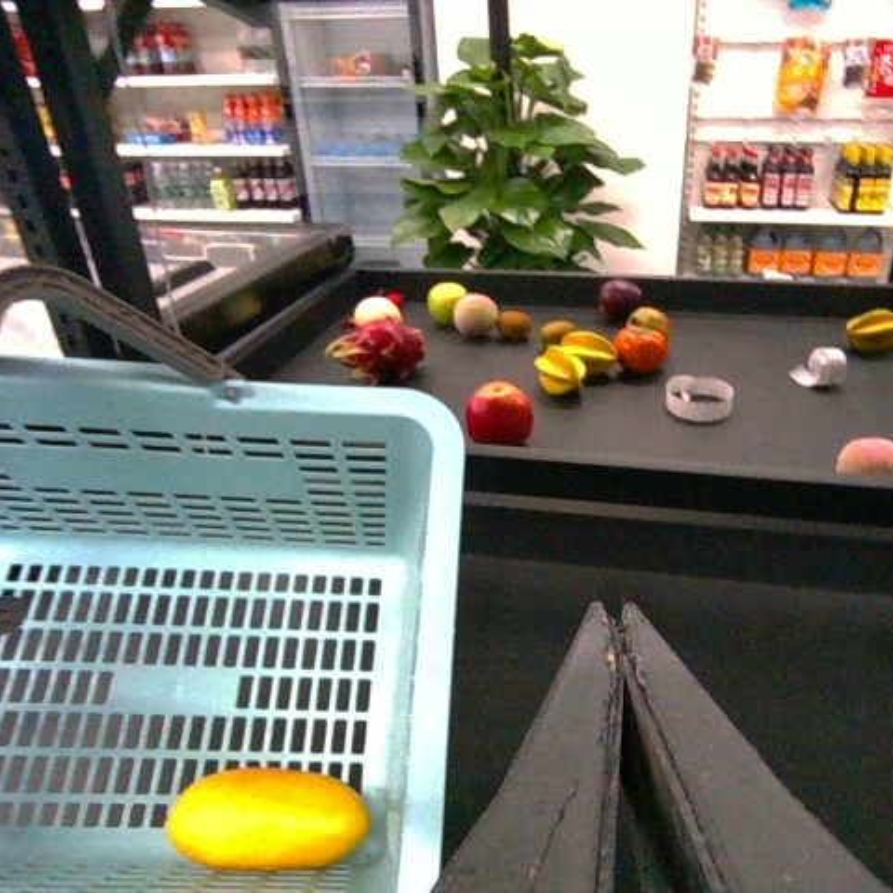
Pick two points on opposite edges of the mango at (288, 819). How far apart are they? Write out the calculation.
True size ~ 12.2 cm
Edge pixels: (166, 819), (371, 819)
Size in pixels = 371 - 166 = 205 px
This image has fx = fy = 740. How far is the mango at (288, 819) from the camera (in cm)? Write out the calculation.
Depth = focal length * true size / size in pixels = 740 * 12.2 / 205 = 44.0 cm
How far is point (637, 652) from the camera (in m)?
0.087
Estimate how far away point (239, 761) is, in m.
0.503
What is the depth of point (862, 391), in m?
1.151
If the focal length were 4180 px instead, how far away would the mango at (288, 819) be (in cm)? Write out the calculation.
Depth = focal length * true size / size in pixels = 4180 * 12.2 / 205 = 248.8 cm
